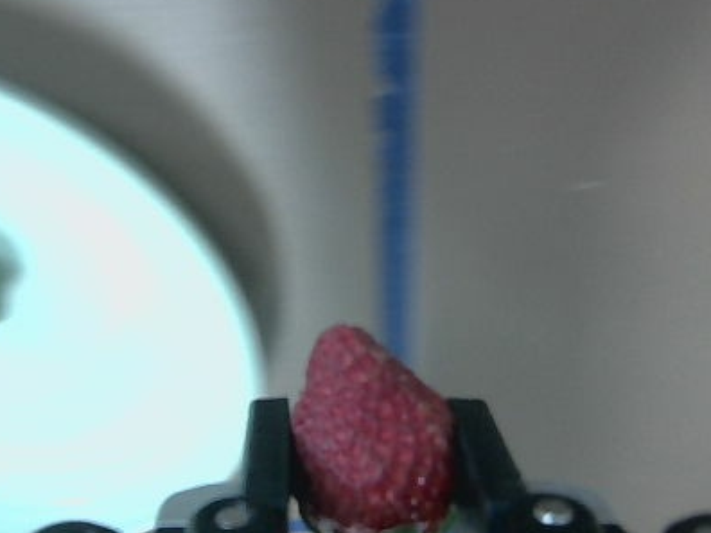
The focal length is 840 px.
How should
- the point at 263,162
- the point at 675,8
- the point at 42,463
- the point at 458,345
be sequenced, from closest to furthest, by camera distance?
the point at 675,8 < the point at 263,162 < the point at 458,345 < the point at 42,463

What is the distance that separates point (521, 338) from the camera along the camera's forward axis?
0.26m

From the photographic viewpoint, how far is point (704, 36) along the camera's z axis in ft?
0.64

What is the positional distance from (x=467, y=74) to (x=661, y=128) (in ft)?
0.17

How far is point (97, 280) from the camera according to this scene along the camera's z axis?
23.8cm

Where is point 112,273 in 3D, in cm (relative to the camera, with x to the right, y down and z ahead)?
(-6.9, 0.2, 23.5)

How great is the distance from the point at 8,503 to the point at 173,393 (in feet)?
0.29

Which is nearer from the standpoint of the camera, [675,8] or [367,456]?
[367,456]

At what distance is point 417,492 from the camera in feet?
0.42

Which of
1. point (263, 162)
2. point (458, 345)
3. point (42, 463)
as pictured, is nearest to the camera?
point (263, 162)

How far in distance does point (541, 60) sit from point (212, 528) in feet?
0.45

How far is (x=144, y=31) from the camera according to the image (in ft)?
0.64

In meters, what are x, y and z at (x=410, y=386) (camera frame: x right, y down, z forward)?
(0.009, 0.019, 0.136)

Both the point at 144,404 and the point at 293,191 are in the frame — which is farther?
the point at 144,404

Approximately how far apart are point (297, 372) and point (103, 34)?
0.405 ft

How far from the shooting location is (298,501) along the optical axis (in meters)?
0.13

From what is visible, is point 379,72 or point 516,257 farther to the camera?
point 516,257

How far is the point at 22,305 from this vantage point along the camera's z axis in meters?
0.25

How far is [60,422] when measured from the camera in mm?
280

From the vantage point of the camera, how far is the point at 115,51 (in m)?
0.20

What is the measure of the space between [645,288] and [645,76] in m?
0.07

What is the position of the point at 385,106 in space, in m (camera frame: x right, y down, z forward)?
(0.007, -0.040, 0.207)

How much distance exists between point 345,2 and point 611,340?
13.2cm
